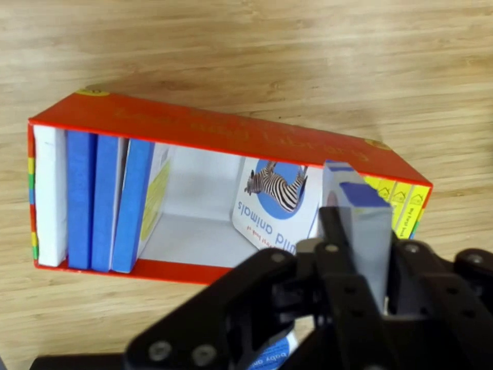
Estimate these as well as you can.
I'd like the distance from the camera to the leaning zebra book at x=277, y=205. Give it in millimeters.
Somewhere near 311 millimeters.
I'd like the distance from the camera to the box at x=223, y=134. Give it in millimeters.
Somewhere near 262 millimeters.
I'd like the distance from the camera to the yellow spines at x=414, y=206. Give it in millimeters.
Somewhere near 273 millimeters.
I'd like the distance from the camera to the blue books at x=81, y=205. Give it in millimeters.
Somewhere near 245 millimeters.
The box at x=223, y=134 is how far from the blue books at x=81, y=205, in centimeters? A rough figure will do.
The distance is about 10 centimeters.
